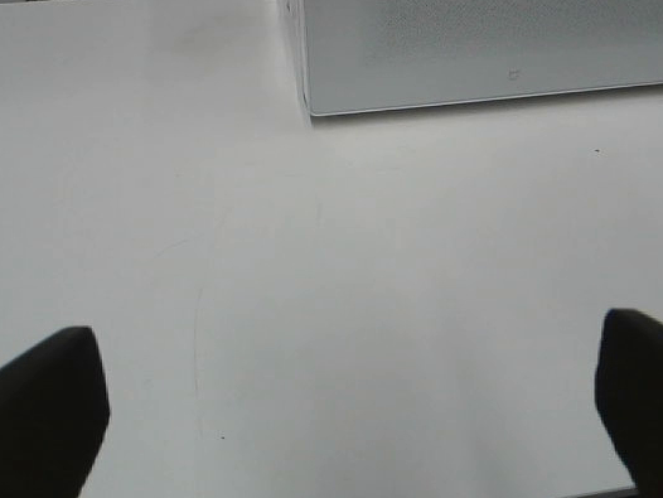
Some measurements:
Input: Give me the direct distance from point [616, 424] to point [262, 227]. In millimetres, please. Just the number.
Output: 377
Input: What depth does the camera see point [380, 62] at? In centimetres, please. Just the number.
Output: 48.6
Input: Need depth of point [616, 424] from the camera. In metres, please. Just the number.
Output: 0.116
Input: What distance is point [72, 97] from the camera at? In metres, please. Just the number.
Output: 0.570
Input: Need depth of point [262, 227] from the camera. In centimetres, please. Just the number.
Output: 47.5
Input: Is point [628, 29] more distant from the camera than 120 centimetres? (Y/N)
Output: N.
